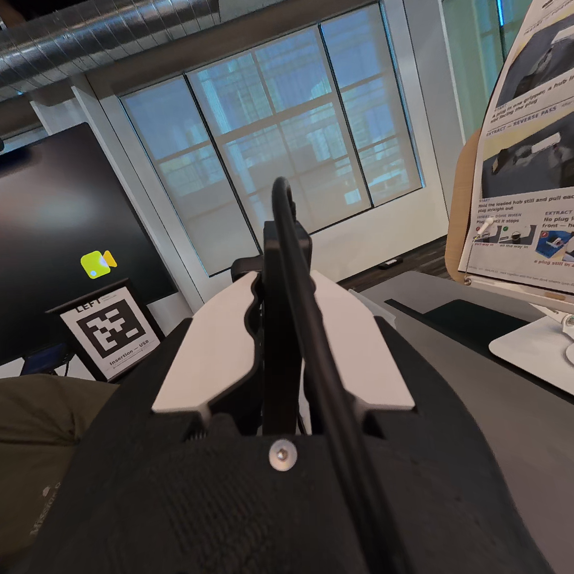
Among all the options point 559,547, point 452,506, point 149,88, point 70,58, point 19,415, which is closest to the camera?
point 452,506

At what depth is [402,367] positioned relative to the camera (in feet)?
0.242

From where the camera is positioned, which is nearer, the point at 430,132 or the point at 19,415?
the point at 19,415

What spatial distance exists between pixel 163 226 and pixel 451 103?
3.366m

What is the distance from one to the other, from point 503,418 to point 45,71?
3122mm

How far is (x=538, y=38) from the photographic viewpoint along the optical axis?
29.5cm

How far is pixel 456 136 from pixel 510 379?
3.276 metres

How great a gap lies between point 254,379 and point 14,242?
6.250 feet

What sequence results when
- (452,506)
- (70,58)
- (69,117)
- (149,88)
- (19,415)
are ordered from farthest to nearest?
(149,88)
(69,117)
(70,58)
(19,415)
(452,506)

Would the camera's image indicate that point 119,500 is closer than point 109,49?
Yes

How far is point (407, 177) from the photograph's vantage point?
120.69 inches

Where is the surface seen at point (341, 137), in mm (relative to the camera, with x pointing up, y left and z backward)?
(1788, -649, -2878)

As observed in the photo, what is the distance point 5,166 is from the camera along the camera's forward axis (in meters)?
1.205

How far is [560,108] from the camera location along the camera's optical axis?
26.2 centimetres

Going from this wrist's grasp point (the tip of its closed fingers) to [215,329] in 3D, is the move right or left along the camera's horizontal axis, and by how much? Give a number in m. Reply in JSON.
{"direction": "left", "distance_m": 0.025}

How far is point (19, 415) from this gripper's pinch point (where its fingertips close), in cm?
45.4

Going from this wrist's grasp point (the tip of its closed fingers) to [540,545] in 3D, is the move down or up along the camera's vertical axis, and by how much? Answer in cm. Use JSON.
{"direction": "down", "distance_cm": 22.8}

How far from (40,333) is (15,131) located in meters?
2.256

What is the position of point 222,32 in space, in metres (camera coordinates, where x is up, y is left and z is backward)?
(2.498, 0.636, -2.366)

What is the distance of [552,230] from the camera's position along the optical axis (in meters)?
0.274

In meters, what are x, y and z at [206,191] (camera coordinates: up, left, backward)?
(1.110, 0.933, -2.789)

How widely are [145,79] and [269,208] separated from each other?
5.717 feet

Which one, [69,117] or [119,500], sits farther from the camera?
[69,117]

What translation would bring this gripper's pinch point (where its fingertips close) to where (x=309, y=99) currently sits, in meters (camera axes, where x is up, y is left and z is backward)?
(2.133, -0.259, -2.602)

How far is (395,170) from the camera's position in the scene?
3.032m

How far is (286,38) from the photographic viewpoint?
2586mm

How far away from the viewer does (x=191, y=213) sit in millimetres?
2808
